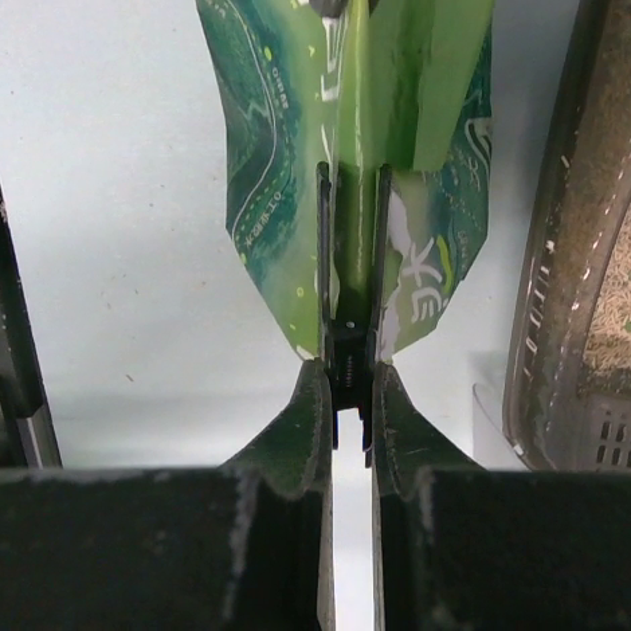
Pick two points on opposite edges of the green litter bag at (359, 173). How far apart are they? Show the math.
Actual span ≈ 12.1 cm
Opposite edges: (228, 173), (488, 173)
Span in the image = 488 - 228 = 260 px
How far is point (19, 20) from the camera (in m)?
0.292
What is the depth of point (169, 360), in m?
0.369
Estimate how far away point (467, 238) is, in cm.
23.3
